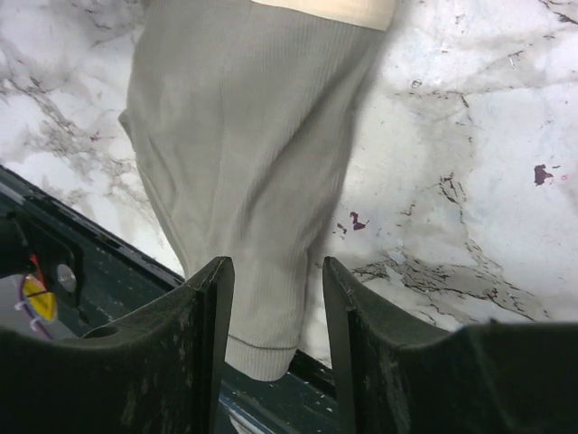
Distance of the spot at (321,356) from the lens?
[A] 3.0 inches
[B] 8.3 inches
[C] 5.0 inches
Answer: [B]
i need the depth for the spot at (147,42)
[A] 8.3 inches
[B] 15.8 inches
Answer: [A]
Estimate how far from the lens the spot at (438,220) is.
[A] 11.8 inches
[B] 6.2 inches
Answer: [B]
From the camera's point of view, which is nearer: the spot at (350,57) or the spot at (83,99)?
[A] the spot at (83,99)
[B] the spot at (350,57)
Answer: [B]
